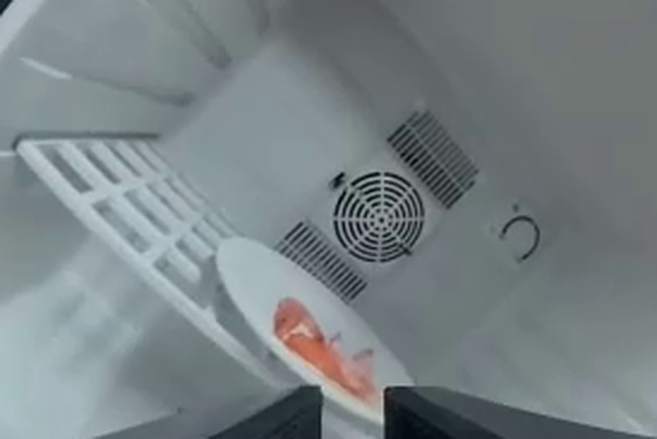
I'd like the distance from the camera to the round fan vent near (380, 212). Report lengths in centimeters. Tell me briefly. The round fan vent near (380, 212) sits 31.1 cm from the camera.
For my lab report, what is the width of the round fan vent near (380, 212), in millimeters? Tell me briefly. The round fan vent near (380, 212) has a width of 81 mm.
